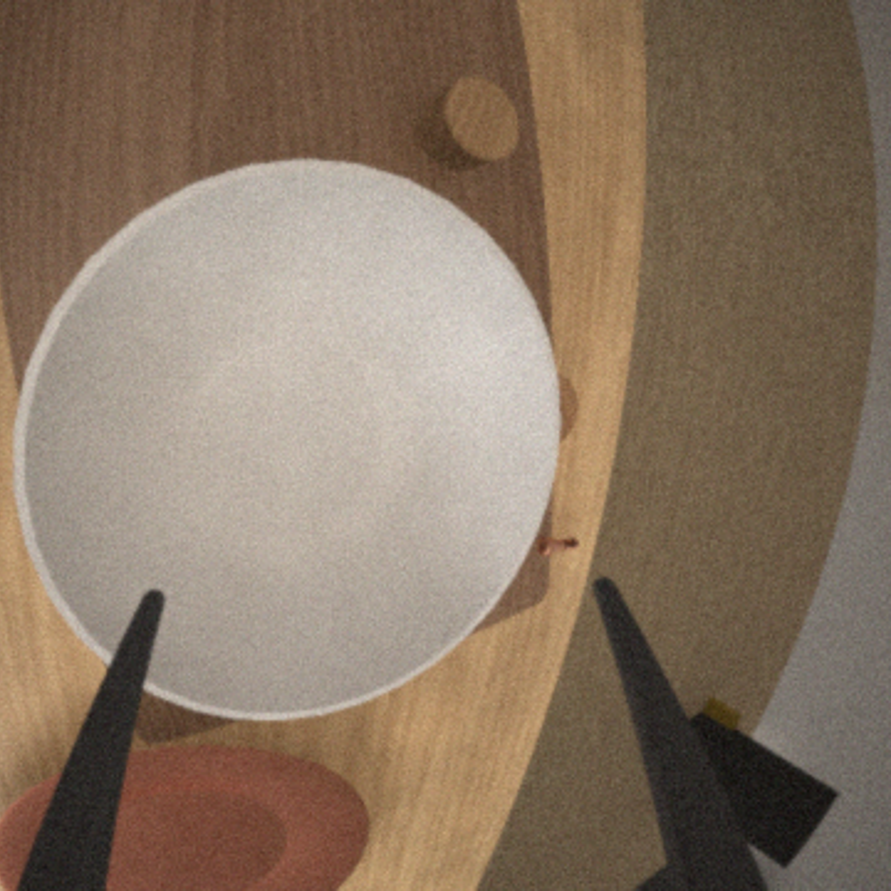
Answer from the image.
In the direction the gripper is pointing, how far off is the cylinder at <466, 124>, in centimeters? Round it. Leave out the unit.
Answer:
12
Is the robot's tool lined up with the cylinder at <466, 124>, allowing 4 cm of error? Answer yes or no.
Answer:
no
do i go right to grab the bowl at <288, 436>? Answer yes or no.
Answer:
no
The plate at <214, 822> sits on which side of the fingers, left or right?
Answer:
left
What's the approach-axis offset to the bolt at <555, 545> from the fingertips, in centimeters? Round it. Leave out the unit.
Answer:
9
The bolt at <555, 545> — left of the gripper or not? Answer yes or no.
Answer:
no
